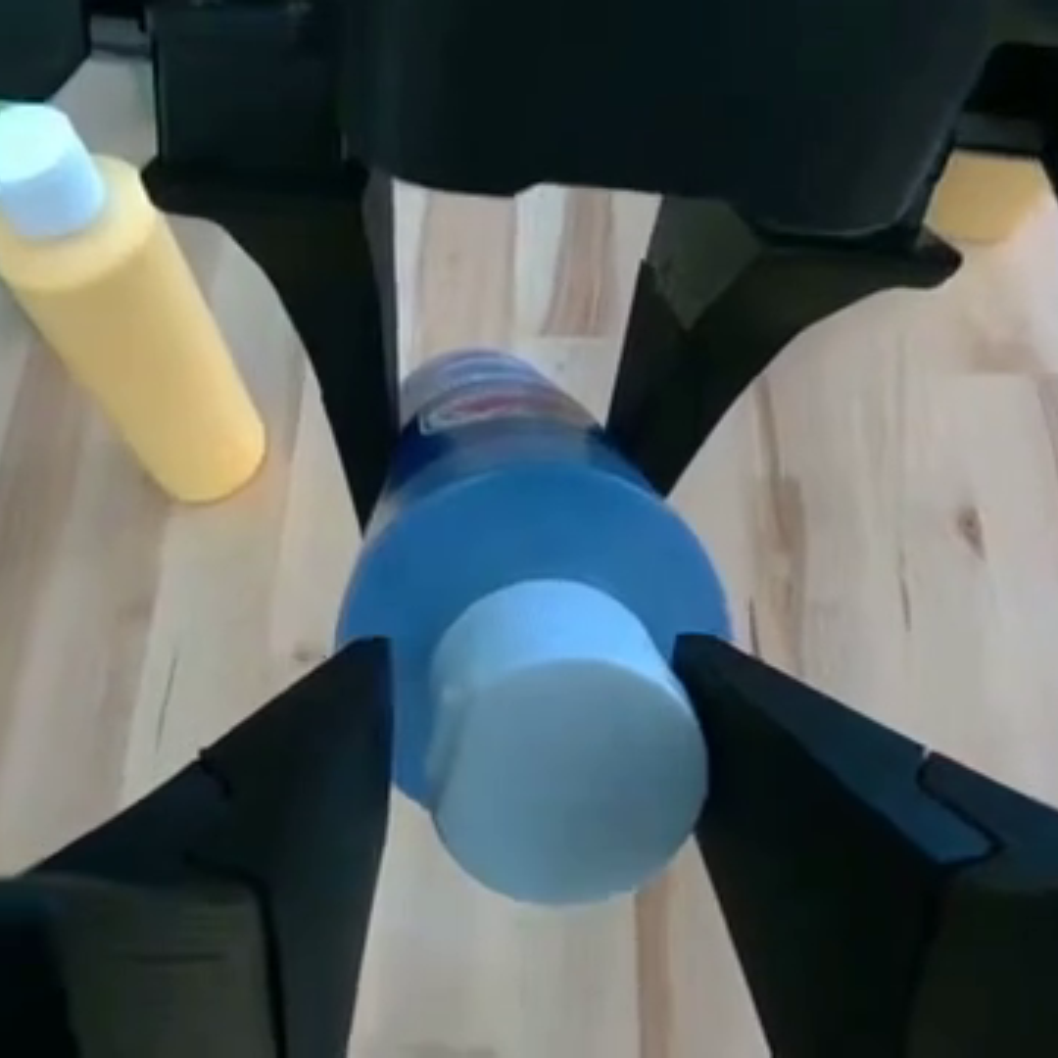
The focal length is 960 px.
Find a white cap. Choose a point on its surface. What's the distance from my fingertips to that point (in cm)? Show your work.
Where the fingertips would meet: at (555, 687), depth ≈ 10.9 cm
White cap: at (568, 759), depth ≈ 9.2 cm
Ahead = object depth - fingertip depth = 9.2 - 10.9 = -1.7 cm
Right of the fingertips ≈ 0.0 cm
Down from the fingertips ≈ 0.4 cm
Distance = sqrt(ahead^2 + right^2 + down^2) = sqrt((-1.7)^2 + 0.0^2 + 0.4^2) = 1.7 cm
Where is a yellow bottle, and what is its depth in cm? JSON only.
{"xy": [77, 236], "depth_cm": 25.7}
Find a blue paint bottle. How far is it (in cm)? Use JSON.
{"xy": [536, 583], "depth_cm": 11.0}
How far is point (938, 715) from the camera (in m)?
0.325
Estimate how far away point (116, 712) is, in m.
0.345
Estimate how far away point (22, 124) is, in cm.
24.4
